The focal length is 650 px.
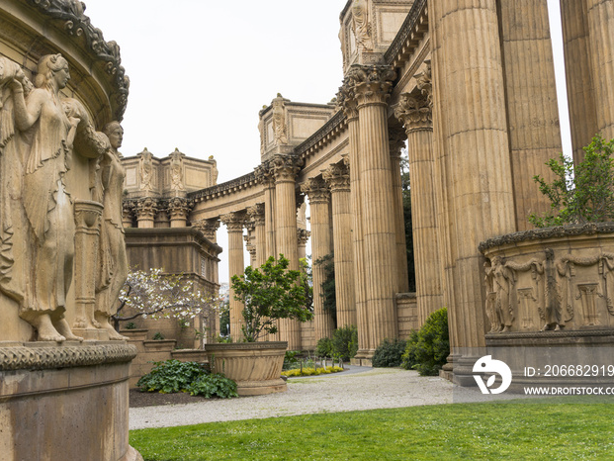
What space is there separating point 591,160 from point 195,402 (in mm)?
10940

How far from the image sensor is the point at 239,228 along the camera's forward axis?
184 ft

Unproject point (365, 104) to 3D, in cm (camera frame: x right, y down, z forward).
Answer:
(287, -621, 3202)

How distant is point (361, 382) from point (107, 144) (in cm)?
1604

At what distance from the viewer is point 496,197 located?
1633 cm

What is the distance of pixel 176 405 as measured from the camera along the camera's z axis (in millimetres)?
15623

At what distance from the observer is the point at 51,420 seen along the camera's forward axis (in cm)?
448

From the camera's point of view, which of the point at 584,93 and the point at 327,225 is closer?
the point at 584,93

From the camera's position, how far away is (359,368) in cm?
3032

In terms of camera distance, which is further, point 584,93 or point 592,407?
point 584,93

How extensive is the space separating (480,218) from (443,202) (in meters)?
4.31

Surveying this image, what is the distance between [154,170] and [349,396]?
4958 centimetres

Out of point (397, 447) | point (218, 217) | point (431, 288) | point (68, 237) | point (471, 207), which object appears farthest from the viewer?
point (218, 217)

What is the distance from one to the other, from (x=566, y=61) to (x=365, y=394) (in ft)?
37.1

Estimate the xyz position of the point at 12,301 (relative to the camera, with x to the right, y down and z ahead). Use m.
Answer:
(-2.07, 0.50, 4.53)

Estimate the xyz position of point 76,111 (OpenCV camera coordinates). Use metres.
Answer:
(-1.93, -1.00, 5.40)

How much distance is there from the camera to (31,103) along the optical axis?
477 centimetres

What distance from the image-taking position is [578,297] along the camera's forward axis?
1307cm

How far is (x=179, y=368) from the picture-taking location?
18.0 meters

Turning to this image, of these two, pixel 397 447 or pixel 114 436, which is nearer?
pixel 114 436

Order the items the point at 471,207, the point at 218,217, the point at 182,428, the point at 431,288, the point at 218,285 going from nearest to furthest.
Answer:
the point at 182,428 → the point at 471,207 → the point at 431,288 → the point at 218,285 → the point at 218,217

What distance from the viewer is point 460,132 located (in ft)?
55.4

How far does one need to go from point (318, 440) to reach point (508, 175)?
10.3 meters
